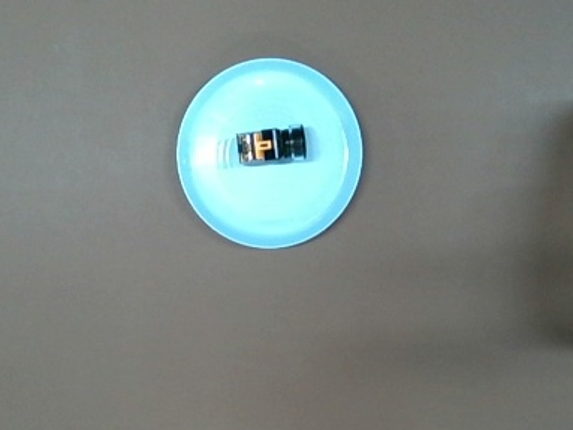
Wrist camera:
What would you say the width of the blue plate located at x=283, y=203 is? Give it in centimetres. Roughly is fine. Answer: 18
